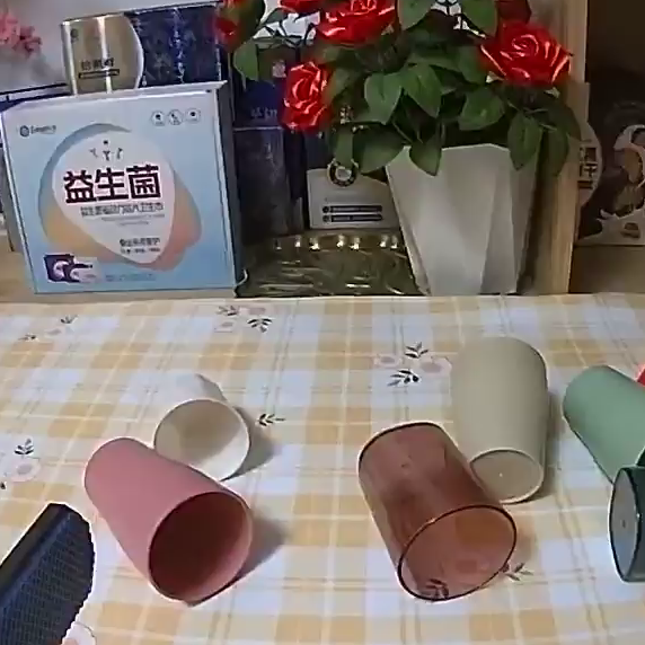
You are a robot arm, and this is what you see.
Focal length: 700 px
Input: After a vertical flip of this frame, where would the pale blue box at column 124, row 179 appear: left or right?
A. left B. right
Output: A
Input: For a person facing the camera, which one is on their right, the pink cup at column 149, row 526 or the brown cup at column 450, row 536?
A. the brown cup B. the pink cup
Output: B
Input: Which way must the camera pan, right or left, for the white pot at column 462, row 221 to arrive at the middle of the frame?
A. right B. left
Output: A
